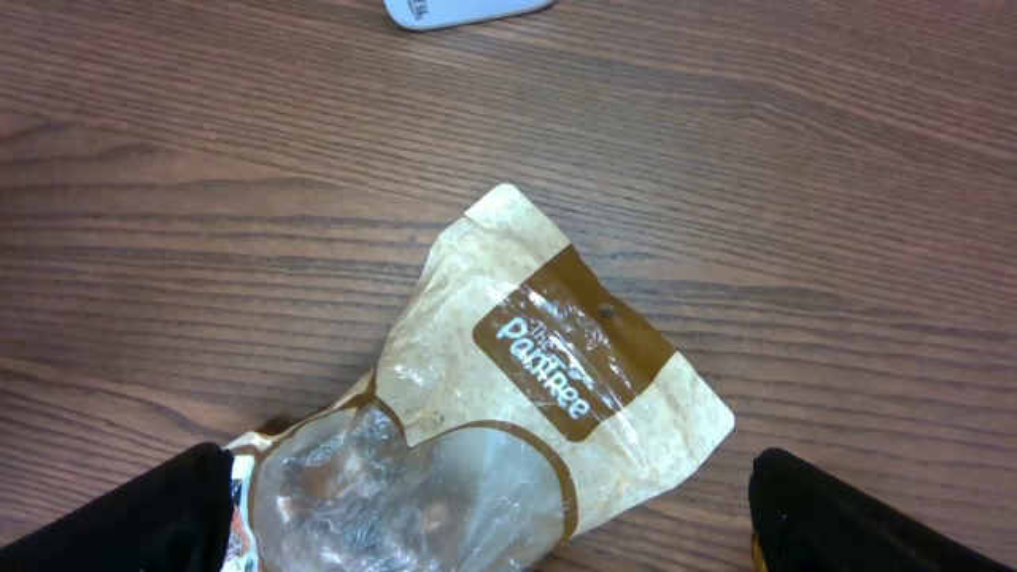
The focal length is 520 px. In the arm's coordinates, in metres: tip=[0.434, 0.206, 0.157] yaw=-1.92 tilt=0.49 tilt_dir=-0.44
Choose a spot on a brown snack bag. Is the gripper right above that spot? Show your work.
Brown snack bag: pixel (531, 415)
Where the gripper would land: (491, 381)
Gap right in the image ≈ 0.018 m
Gap up in the image ≈ -0.015 m
Image right, in the arm's axes = (cos(yaw), sin(yaw)) = (cos(-1.92), sin(-1.92)) = (-0.342, -0.940)
Image up, in the arm's axes = (-sin(yaw), cos(yaw)) = (0.940, -0.342)
Move = gap right * image right + gap up * image up = 0.018 * (-0.342, -0.940) + (-0.015) * (0.940, -0.342) = (-0.020, -0.012) m
Goal = tip + move = (0.434, 0.206) + (-0.020, -0.012) = (0.414, 0.194) m
Distance to move = sqrt((-0.020)^2 + (-0.012)^2) = 0.023 m
Lined up (within 0.02 m)? 0.023 >= 0.02, so no
